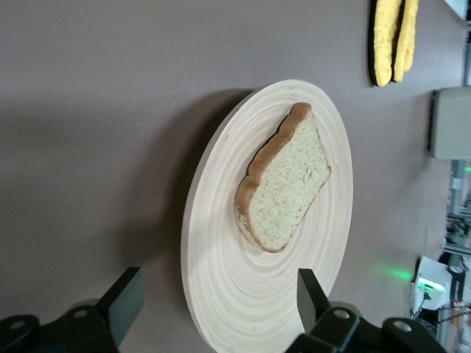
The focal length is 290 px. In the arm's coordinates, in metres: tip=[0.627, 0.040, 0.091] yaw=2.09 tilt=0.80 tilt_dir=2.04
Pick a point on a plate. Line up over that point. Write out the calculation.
Plate: at (239, 286)
Going straight down, the gripper lands at: (140, 248)
Offset right in the picture: about 0.096 m
Offset up in the picture: about -0.064 m
Picture right, in the arm's axes = (cos(yaw), sin(yaw)) = (cos(2.09), sin(2.09)) = (-0.496, 0.868)
Picture up, in the arm's axes = (-sin(yaw), cos(yaw)) = (-0.868, -0.496)
Move = offset right * picture right + offset up * picture up = 0.096 * (-0.496, 0.868) + (-0.064) * (-0.868, -0.496) = (0.008, 0.115) m
Goal = tip + move = (0.627, 0.040) + (0.008, 0.115) = (0.635, 0.155) m
Length of the move = sqrt(0.008^2 + 0.115^2) = 0.115 m
Lined up to begin with (within 0.02 m)? 0.115 >= 0.02, so no
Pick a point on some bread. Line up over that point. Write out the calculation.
Bread: at (288, 170)
Going straight down, the gripper lands at: (140, 248)
Offset right in the picture: about 0.152 m
Offset up in the picture: about 0.052 m
Picture right, in the arm's axes = (cos(yaw), sin(yaw)) = (cos(2.09), sin(2.09)) = (-0.496, 0.868)
Picture up, in the arm's axes = (-sin(yaw), cos(yaw)) = (-0.868, -0.496)
Move = offset right * picture right + offset up * picture up = 0.152 * (-0.496, 0.868) + 0.052 * (-0.868, -0.496) = (-0.121, 0.106) m
Goal = tip + move = (0.627, 0.040) + (-0.121, 0.106) = (0.506, 0.146) m
Length of the move = sqrt((-0.121)^2 + 0.106^2) = 0.161 m
Lined up to begin with (within 0.02 m)? 0.161 >= 0.02, so no
